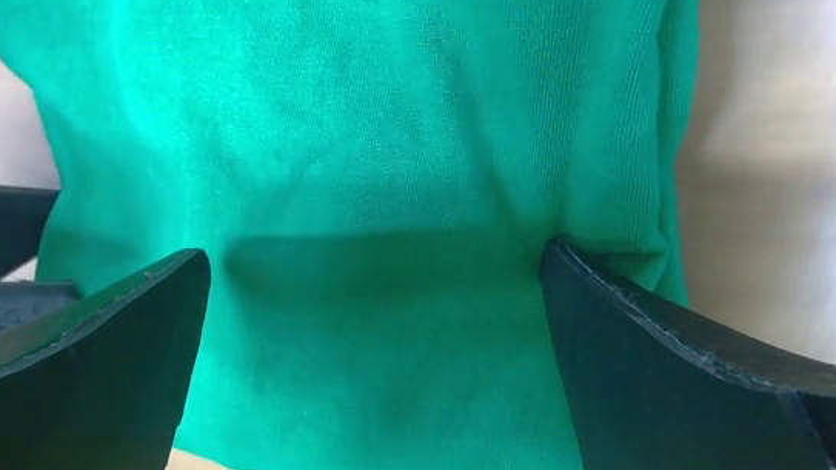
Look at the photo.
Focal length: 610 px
Prompt: How far forward along the approach axis does the green cloth near (359, 53) sit relative to the gripper's fingertips?
Response: Roughly 1.3 inches.

